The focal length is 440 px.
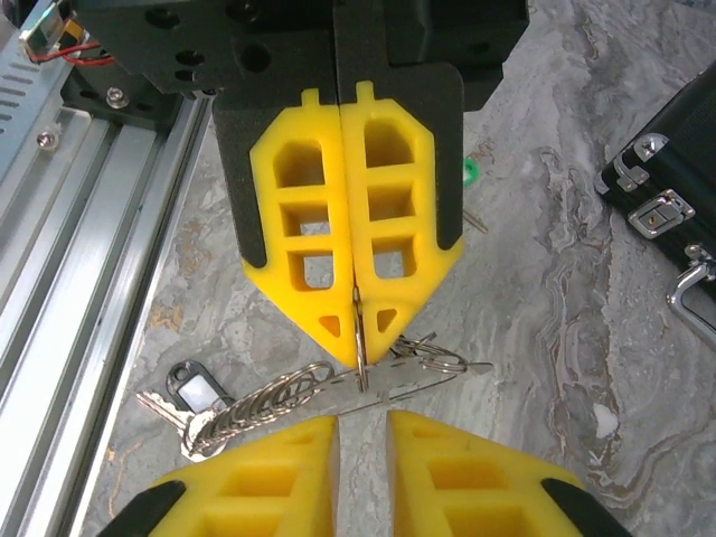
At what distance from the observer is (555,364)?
291 mm

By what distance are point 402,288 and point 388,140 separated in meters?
0.033

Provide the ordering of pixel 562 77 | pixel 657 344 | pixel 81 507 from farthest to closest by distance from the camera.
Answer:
1. pixel 562 77
2. pixel 657 344
3. pixel 81 507

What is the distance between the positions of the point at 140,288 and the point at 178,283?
2.1cm

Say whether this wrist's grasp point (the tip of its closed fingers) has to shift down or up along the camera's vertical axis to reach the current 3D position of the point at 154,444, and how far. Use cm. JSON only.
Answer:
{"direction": "down", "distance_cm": 5.3}

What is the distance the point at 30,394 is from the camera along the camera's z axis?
217 millimetres

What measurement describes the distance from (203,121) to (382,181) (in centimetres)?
25.7

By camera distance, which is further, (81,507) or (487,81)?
(81,507)

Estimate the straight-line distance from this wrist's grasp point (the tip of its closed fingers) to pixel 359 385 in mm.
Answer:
23

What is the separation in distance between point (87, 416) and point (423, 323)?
0.633 feet

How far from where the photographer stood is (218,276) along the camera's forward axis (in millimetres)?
262

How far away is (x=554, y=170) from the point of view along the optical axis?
36.8cm

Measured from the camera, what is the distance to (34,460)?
0.206 metres

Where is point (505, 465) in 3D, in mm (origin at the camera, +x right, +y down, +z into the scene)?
(23, 30, 67)

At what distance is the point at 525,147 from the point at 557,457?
24.4 centimetres

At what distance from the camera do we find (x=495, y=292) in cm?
30.3

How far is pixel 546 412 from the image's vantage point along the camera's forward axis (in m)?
0.276

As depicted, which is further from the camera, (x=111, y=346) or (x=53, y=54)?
(x=53, y=54)

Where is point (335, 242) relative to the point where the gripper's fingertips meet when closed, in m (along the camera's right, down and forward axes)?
(-0.006, -0.041, 0.004)

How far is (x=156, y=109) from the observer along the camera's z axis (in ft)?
0.957

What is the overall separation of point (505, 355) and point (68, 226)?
28.0cm

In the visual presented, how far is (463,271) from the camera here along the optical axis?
0.305 m

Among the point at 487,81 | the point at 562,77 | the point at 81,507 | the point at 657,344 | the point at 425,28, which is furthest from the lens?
the point at 562,77

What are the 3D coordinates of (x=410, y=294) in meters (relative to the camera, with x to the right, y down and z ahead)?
(0.012, 0.006, 0.102)

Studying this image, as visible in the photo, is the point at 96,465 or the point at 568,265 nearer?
the point at 96,465

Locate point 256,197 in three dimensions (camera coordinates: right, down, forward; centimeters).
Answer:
(-2.2, -1.5, 9.3)

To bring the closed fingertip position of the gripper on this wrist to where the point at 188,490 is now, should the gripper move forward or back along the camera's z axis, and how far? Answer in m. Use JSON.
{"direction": "back", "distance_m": 0.030}
